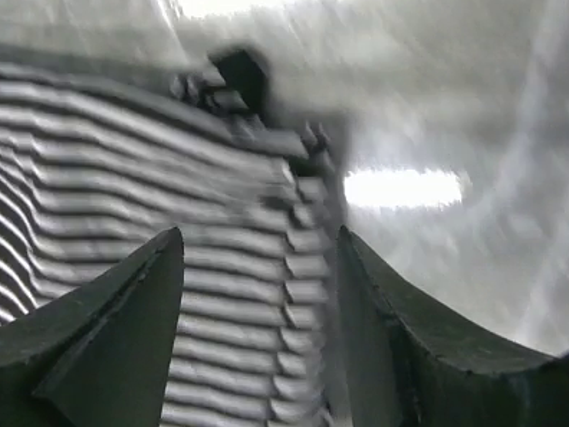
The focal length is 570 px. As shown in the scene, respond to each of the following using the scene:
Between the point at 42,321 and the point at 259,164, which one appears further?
the point at 259,164

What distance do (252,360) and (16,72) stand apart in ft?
0.492

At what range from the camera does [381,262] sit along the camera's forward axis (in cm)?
12.0

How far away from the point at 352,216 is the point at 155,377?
0.348ft

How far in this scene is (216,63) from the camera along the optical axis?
0.663ft

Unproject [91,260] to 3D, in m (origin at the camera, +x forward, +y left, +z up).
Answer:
(0.234, 0.080, -0.019)

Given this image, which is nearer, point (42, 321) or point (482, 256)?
point (42, 321)

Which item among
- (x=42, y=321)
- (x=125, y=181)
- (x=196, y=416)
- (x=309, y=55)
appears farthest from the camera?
(x=196, y=416)

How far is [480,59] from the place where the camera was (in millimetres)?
166

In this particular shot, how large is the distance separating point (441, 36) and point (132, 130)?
0.111 metres

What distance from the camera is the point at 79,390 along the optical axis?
0.077m

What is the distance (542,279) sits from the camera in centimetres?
18.6

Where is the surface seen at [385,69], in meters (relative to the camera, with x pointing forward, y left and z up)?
(0.179, -0.033, 0.046)

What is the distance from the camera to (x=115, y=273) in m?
0.112

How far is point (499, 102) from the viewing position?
169mm

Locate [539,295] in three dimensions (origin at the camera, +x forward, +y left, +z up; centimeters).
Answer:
(18.9, -8.4, -2.7)

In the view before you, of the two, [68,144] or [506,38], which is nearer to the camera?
[506,38]

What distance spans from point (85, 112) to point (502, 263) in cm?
15.8

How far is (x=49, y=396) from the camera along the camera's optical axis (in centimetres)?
6.6

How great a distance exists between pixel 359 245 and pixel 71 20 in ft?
0.550

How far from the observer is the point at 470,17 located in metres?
0.162

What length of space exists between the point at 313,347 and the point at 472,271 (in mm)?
69

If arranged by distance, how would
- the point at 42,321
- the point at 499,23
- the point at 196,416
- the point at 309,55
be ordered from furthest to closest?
the point at 196,416
the point at 309,55
the point at 499,23
the point at 42,321
